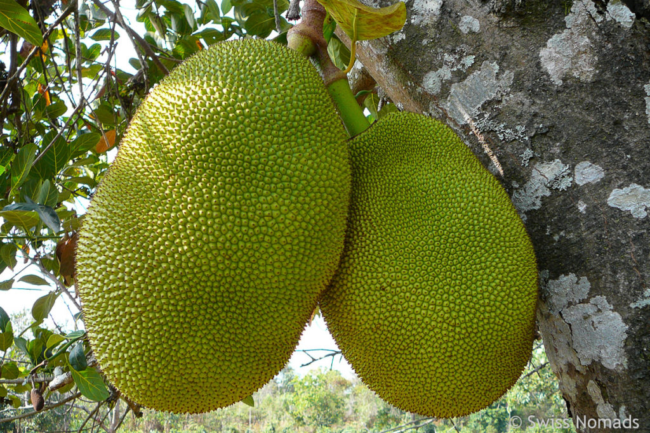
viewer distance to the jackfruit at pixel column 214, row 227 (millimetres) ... 745
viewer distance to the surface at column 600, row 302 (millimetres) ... 752
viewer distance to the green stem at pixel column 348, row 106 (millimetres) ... 937
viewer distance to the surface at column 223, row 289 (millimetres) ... 746
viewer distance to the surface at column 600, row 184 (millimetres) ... 772
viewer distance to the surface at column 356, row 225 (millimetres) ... 840
